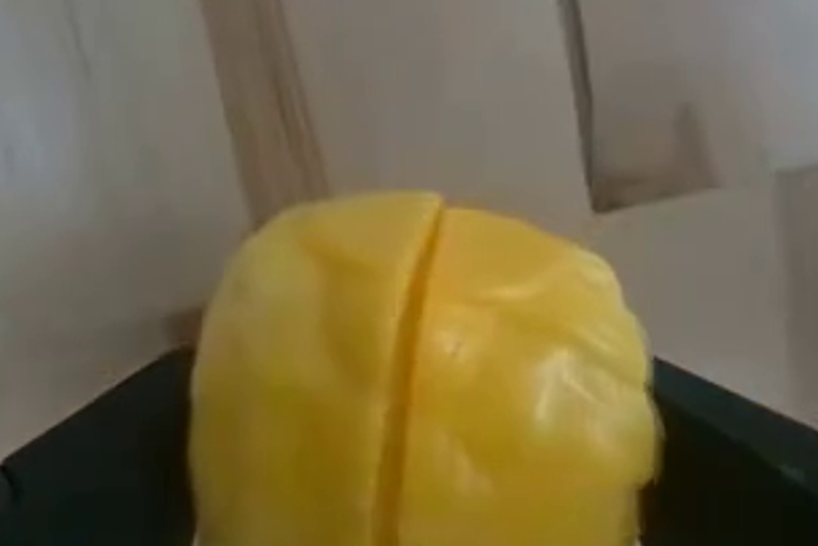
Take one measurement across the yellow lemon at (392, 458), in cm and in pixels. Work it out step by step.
Real size ~ 4.7 cm
Edges: (189, 458), (660, 458)
Apparent size = 660 - 189 = 471 px
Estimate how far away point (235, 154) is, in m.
0.11
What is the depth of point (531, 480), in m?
0.08
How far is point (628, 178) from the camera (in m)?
0.11
